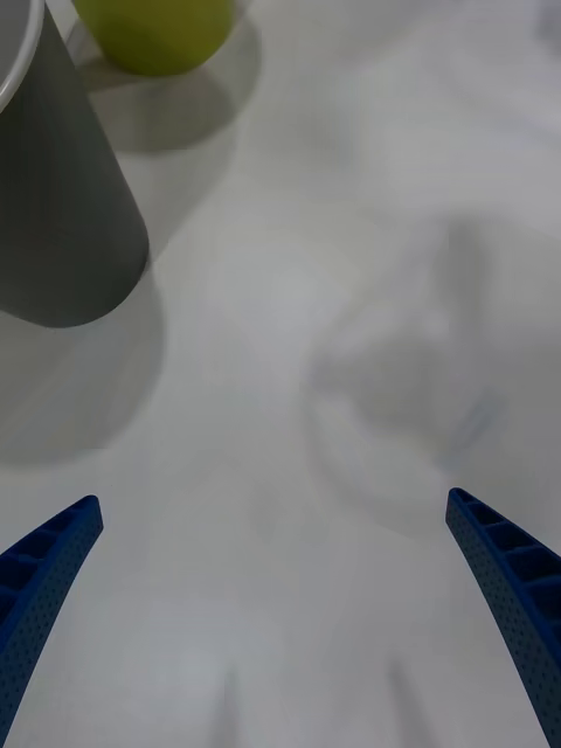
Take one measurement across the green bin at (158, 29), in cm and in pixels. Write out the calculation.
Actual size: about 13.6 cm
Opposite edges: (94, 38), (227, 38)
Size in the image = 227 - 94 = 133 px
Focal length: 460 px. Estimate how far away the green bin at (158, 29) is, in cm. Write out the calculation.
Depth = focal length * actual size / size in the image = 460 * 13.6 / 133 = 47.0 cm
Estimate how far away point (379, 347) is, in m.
0.402
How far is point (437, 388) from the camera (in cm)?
39.1
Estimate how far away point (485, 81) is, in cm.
45.5
